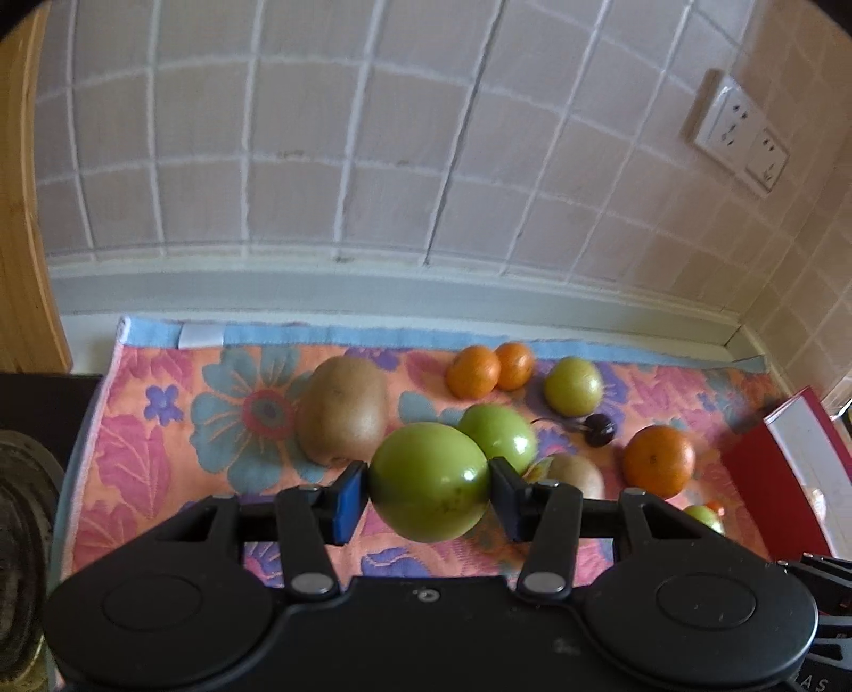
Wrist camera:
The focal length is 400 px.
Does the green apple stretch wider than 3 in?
no
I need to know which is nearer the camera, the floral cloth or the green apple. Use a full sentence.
Between the floral cloth and the green apple, the one more in the foreground is the green apple.
